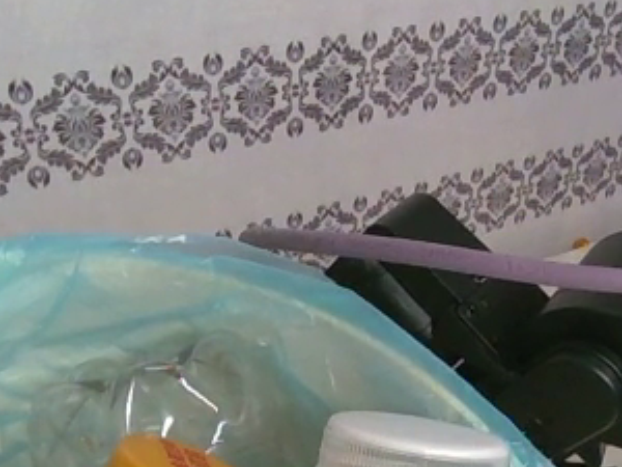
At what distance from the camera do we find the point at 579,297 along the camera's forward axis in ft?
0.923

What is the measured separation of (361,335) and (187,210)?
0.406m

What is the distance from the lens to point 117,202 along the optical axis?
1.852 feet

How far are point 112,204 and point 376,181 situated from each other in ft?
0.693

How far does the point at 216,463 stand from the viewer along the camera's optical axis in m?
0.172

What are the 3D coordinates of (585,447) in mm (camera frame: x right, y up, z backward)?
(103, -80, -292)

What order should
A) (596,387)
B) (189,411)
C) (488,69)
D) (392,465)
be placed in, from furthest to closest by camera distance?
1. (488,69)
2. (596,387)
3. (189,411)
4. (392,465)

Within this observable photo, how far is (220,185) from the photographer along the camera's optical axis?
598 mm

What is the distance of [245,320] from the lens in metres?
0.222

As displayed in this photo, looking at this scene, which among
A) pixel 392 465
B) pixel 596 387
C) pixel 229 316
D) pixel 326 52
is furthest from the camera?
pixel 326 52

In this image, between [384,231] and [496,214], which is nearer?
[384,231]

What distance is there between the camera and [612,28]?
2.315 feet

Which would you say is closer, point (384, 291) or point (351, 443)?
point (351, 443)

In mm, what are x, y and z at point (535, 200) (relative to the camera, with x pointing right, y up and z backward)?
(214, 31, -768)

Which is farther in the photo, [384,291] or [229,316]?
[384,291]

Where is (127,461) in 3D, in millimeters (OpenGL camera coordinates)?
(-36, -45, -159)

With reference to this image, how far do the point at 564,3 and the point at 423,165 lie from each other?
172mm

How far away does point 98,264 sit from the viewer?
0.765ft

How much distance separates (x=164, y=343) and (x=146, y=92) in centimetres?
33.2

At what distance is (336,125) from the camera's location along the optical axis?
2.033 ft

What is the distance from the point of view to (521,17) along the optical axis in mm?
654

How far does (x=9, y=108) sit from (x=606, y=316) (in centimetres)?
37.5

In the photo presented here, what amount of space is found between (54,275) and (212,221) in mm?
372
